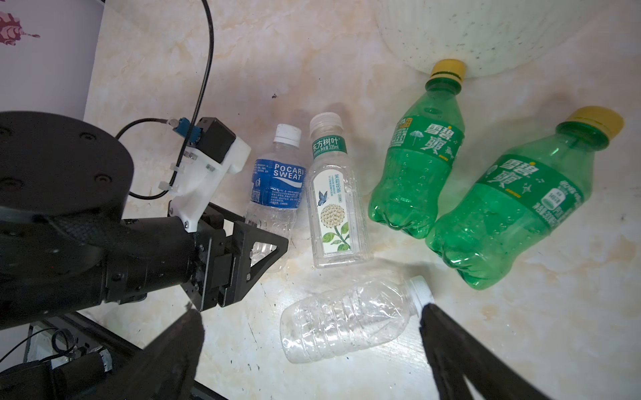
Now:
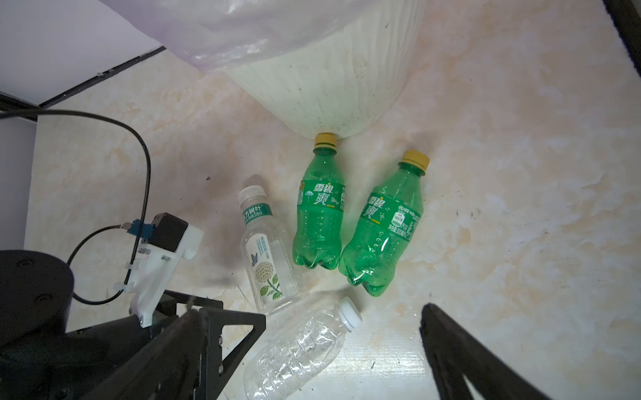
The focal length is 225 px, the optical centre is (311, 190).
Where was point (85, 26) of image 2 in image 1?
out of view
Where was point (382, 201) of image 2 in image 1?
[531, 168]
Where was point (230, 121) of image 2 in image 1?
[314, 31]
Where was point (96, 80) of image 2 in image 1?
out of view
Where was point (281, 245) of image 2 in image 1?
[353, 192]
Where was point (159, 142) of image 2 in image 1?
[226, 43]
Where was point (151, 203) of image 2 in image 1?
[204, 110]
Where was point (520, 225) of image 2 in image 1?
out of view
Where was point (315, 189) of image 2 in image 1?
[428, 130]
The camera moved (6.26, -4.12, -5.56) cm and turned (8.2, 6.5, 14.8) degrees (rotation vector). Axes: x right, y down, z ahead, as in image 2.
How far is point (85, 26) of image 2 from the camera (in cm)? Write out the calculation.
Same point in image 1: out of view, so can't triangulate
Depth ≈ 46.0 cm
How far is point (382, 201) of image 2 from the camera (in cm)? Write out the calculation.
Same point in image 1: (531, 168)
Lens distortion: small
Without the rotation = (531, 168) rotated by (-8.2, -6.5, -14.8) degrees = (475, 154)
Shift in x = 475 - 382 = 93 px
Pixels from centre = 475 - 311 = 164 px
Depth = (focal length · move right - pixels from centre · move ahead) / shift = (225 · 6.26 - 164 · (-5.56)) / 93 = (1408.5 - (-911.84)) / 93 = 2320.34 / 93 = 24.9 cm
